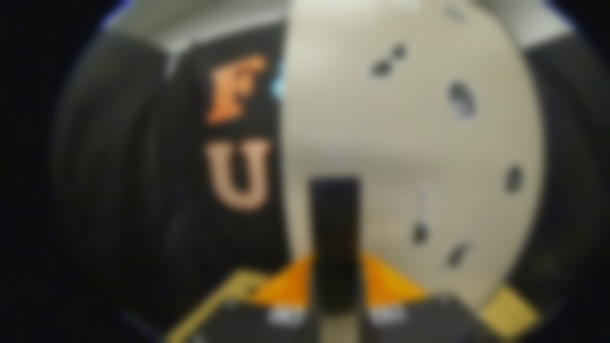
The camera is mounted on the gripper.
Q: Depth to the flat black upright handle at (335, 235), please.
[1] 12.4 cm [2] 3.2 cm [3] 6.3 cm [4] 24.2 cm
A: [1] 12.4 cm
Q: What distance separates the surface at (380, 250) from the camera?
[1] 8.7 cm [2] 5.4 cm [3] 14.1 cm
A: [3] 14.1 cm
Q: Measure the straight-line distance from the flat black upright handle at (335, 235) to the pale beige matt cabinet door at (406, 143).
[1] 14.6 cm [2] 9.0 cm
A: [2] 9.0 cm
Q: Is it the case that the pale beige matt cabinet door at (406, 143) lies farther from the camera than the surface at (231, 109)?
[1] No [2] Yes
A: [1] No
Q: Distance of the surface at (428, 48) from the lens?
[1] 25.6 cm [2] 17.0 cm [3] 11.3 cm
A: [3] 11.3 cm
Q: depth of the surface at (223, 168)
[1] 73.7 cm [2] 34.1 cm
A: [1] 73.7 cm
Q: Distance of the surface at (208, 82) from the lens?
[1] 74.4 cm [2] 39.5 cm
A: [1] 74.4 cm
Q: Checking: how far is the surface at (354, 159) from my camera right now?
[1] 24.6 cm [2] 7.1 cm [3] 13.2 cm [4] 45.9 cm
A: [3] 13.2 cm
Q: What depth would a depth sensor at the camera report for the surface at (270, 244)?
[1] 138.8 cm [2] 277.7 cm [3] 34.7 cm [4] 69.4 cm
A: [4] 69.4 cm
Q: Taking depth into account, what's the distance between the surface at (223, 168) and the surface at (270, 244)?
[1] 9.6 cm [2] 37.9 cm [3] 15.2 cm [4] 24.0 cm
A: [2] 37.9 cm
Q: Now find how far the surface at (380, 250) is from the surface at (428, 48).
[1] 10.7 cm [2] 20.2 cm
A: [2] 20.2 cm
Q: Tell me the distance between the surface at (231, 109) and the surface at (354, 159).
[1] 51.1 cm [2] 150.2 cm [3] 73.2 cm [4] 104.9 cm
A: [3] 73.2 cm
